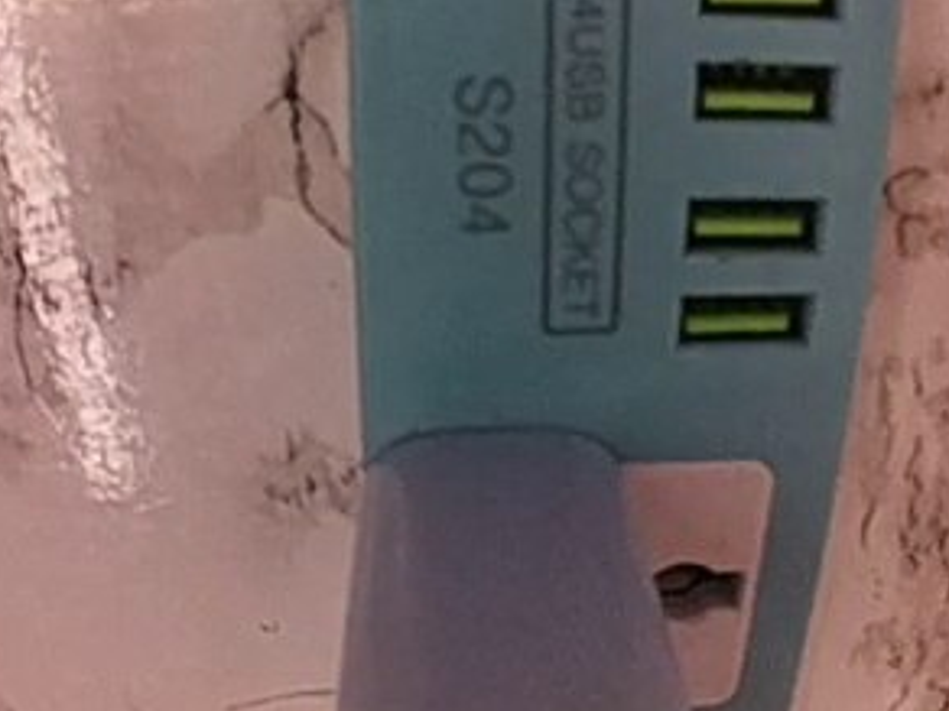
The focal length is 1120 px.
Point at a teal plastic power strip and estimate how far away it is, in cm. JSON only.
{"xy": [632, 11], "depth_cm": 9.6}
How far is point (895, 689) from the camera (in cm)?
16.0
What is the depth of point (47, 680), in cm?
15.4
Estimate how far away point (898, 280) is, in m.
0.14
